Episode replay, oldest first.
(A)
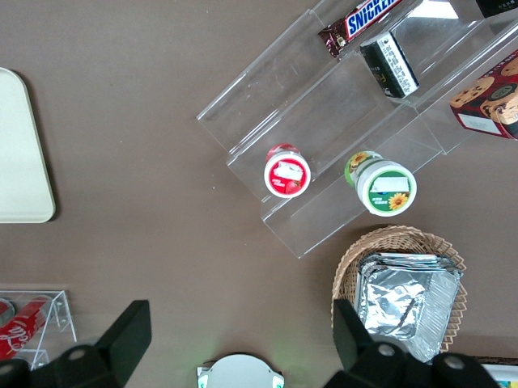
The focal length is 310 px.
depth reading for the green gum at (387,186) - 0.305 metres
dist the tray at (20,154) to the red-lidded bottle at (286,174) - 0.482 metres
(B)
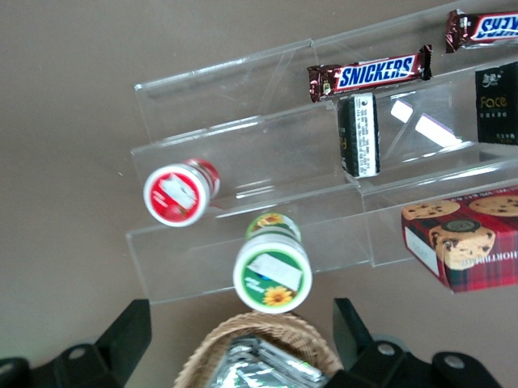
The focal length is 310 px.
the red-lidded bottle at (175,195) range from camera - 0.271 metres
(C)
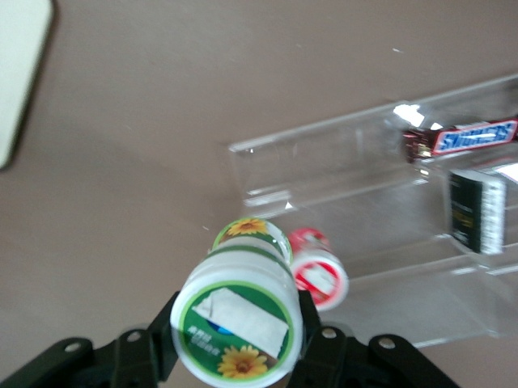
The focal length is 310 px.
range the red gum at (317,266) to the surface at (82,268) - 0.384 metres
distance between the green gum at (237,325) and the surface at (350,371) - 0.046 metres
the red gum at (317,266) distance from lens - 0.276 metres
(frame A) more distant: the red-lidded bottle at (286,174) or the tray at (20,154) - the tray
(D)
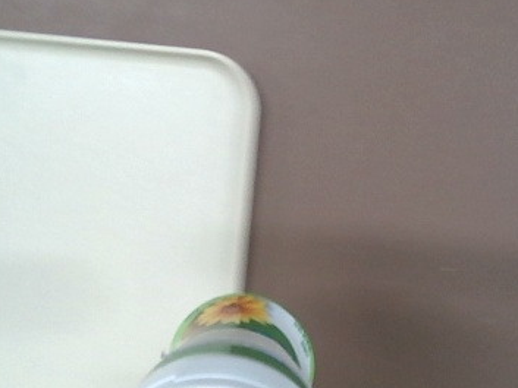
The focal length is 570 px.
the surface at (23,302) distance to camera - 0.373 metres
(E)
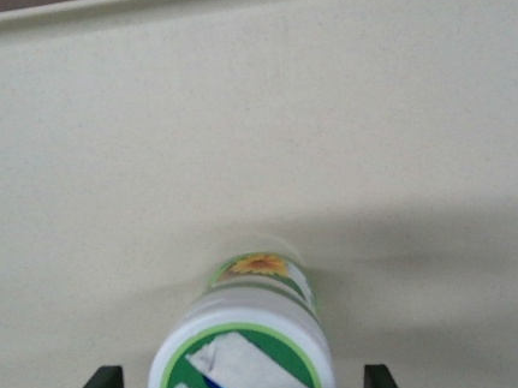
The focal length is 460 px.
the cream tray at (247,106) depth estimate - 0.205 metres
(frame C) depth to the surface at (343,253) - 0.453 metres
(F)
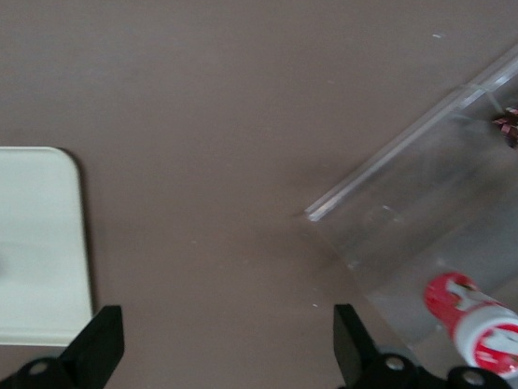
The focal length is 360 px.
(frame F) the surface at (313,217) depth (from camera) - 0.441 metres
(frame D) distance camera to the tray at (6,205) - 0.365 metres
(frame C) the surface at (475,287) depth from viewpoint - 0.419 metres
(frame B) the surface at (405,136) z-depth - 0.413 metres
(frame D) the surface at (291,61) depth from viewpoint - 0.353 metres
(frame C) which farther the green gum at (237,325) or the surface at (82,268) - the surface at (82,268)
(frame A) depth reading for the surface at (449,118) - 0.364 metres
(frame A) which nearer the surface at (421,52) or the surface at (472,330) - the surface at (421,52)
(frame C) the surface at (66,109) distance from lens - 0.423 metres
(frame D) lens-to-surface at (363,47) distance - 0.351 metres
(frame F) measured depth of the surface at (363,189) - 0.432 metres
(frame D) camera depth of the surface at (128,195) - 0.363 metres
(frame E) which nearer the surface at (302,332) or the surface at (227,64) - the surface at (302,332)
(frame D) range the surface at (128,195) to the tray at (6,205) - 0.080 metres
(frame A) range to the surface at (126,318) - 0.120 metres
